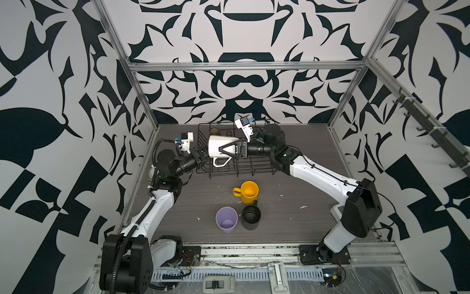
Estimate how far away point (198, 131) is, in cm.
104.6
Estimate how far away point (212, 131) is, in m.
1.067
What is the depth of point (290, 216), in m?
0.856
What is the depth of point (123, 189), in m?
0.940
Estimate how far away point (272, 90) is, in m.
1.092
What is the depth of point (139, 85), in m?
1.034
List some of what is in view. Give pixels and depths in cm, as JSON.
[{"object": "black mug", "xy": [251, 214], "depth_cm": 85.4}, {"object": "lavender plastic cup", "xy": [227, 217], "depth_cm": 73.5}, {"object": "yellow mug", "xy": [248, 191], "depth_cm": 91.8}]
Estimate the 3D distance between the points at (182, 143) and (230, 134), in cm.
42.5
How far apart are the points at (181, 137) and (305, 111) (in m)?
0.847
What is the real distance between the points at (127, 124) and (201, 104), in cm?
42.8
